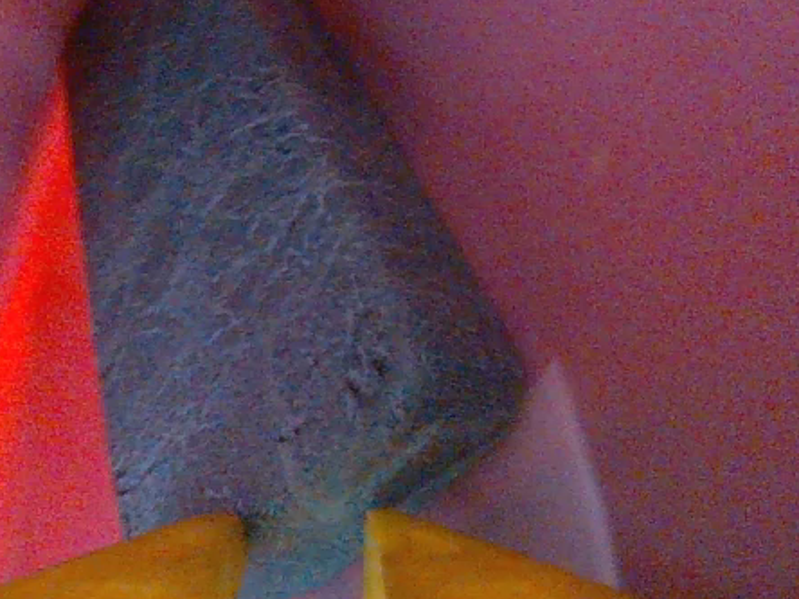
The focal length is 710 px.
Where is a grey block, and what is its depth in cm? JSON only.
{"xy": [256, 267], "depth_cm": 10.1}
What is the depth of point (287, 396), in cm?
9.2
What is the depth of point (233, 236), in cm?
10.6
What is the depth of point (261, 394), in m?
0.10
